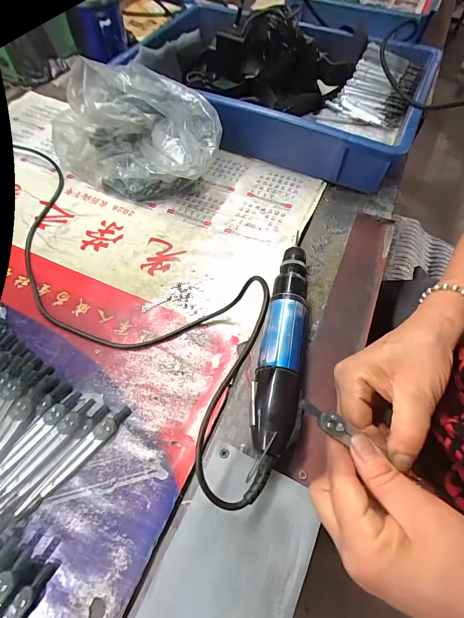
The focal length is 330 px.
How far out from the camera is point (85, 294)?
36.0 centimetres

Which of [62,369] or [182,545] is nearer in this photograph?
[182,545]

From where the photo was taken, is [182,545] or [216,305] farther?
[216,305]

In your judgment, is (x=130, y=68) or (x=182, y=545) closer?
(x=182, y=545)

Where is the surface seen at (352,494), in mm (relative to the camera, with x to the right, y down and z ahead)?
(73, 112, 198)

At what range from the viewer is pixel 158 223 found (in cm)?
41.3

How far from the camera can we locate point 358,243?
395mm

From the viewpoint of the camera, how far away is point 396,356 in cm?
23.8

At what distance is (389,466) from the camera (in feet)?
0.69

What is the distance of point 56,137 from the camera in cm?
43.6

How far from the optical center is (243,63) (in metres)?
0.55

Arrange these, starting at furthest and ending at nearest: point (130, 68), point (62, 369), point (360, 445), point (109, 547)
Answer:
point (130, 68) > point (62, 369) > point (109, 547) > point (360, 445)

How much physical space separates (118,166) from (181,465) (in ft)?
1.16

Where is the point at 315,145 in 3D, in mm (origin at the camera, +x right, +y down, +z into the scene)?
(103, -203, 408)

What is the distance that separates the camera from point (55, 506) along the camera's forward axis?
259 millimetres

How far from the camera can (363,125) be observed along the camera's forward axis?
50.6cm

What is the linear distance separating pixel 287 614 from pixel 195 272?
0.30 m

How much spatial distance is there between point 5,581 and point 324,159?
0.50 metres

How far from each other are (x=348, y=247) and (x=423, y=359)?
0.646ft

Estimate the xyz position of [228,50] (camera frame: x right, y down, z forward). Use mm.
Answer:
(-6, -412, 524)

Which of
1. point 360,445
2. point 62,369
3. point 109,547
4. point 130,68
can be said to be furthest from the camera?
point 130,68

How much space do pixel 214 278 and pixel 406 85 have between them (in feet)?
1.44

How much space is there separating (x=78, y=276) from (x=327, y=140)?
331mm
